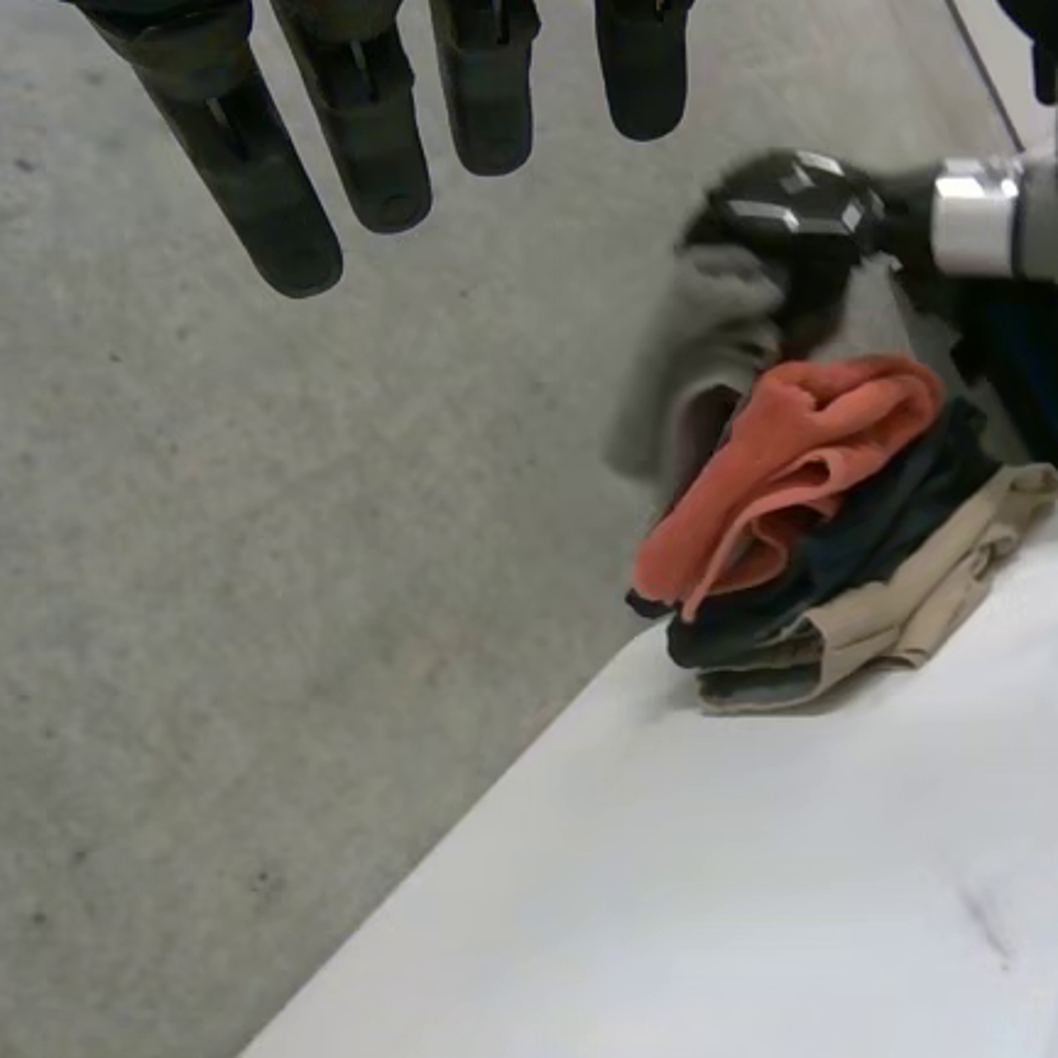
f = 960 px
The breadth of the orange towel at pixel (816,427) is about 7.9 cm.
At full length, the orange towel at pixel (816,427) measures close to 22.8 cm.
